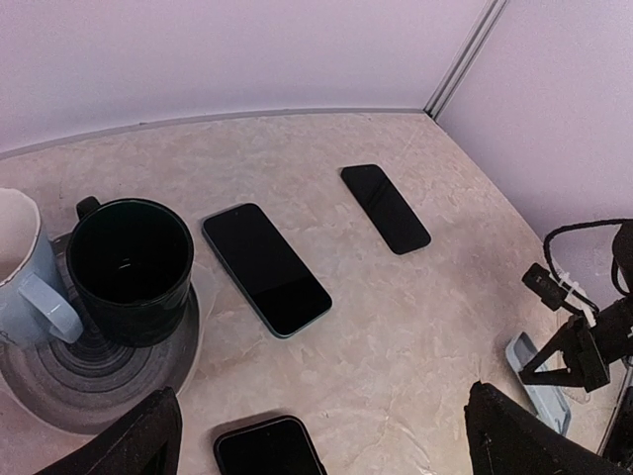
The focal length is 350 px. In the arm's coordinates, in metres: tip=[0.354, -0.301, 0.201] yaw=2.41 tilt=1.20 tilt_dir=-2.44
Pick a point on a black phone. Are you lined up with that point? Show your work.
Black phone: at (275, 445)
Where the gripper would land if lowered vertically: (241, 457)
Error right in the picture ~ 0.025 m
Error up in the picture ~ 0.011 m
Picture right, in the arm's axes = (cos(yaw), sin(yaw)) = (cos(2.41), sin(2.41)) = (-0.744, 0.668)
Picture up, in the arm's axes = (-sin(yaw), cos(yaw)) = (-0.668, -0.744)
Move = error right * picture right + error up * picture up = 0.025 * (-0.744, 0.668) + 0.011 * (-0.668, -0.744) = (-0.026, 0.009) m
Target = tip + move = (0.354, -0.301) + (-0.026, 0.009) = (0.328, -0.292) m
Distance to move = sqrt((-0.026)**2 + 0.009**2) = 0.028 m
Lined up (within 0.02 m)? 0.028 >= 0.02, so no
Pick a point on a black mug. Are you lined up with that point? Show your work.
Black mug: at (131, 246)
Where the gripper would land if lowered vertically: (241, 457)
Error right in the picture ~ -0.112 m
Error up in the picture ~ 0.140 m
Picture right, in the arm's axes = (cos(yaw), sin(yaw)) = (cos(2.41), sin(2.41)) = (-0.744, 0.668)
Picture up, in the arm's axes = (-sin(yaw), cos(yaw)) = (-0.668, -0.744)
Move = error right * picture right + error up * picture up = -0.112 * (-0.744, 0.668) + 0.140 * (-0.668, -0.744) = (-0.010, -0.179) m
Target = tip + move = (0.354, -0.301) + (-0.010, -0.179) = (0.344, -0.480) m
Distance to move = sqrt((-0.010)**2 + (-0.179)**2) = 0.179 m
Lined up (within 0.02 m)? 0.179 >= 0.02, so no
